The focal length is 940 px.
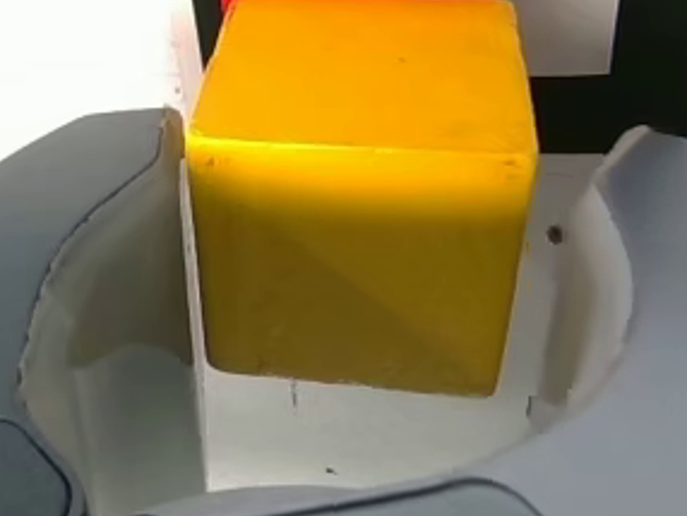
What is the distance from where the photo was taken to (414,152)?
4.15 inches

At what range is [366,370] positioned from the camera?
0.403 feet

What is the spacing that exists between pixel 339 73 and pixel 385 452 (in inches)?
6.64

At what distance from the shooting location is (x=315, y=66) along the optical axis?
11.8 centimetres

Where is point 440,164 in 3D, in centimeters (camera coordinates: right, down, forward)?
(1.0, -1.0, 10.6)

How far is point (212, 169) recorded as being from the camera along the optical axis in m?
0.108

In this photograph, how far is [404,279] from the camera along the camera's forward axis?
0.373 feet

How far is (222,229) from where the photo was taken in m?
0.112

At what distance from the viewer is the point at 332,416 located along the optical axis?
260 millimetres

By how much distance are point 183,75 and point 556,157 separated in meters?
0.078

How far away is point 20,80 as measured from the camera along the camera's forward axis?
19.7 cm

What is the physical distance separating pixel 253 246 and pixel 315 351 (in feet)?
0.057

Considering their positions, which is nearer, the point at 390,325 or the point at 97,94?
the point at 390,325

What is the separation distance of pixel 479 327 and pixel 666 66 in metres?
0.093

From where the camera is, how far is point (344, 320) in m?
0.118

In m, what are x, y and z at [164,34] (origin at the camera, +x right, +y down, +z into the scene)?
(-0.036, -0.046, 0.187)

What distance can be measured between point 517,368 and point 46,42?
0.450 feet

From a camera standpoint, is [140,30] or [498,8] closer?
[498,8]

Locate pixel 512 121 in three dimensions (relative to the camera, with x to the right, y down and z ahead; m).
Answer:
(0.019, -0.015, 0.110)

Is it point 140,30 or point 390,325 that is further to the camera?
point 140,30

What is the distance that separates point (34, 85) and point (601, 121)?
0.118m
